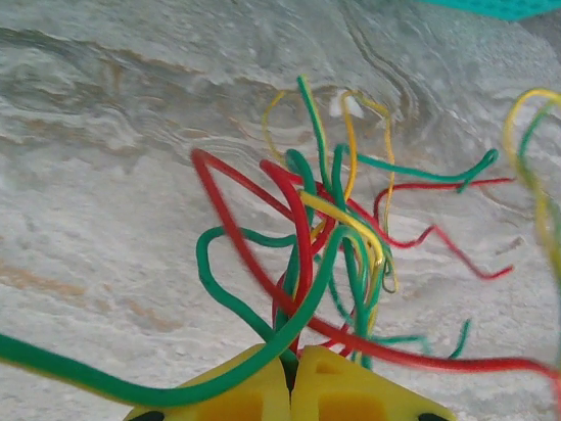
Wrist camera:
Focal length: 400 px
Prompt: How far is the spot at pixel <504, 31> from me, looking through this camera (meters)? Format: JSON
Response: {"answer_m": 0.278}

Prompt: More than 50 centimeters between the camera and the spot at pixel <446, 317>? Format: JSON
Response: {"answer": false}

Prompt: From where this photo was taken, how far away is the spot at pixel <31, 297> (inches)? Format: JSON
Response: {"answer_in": 8.1}

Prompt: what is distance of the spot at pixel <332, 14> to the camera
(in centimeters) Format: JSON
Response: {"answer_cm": 25.1}

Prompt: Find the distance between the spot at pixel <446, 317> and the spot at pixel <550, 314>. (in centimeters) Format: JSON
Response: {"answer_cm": 8.3}

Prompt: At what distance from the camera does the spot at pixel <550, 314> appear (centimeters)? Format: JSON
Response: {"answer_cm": 27.4}

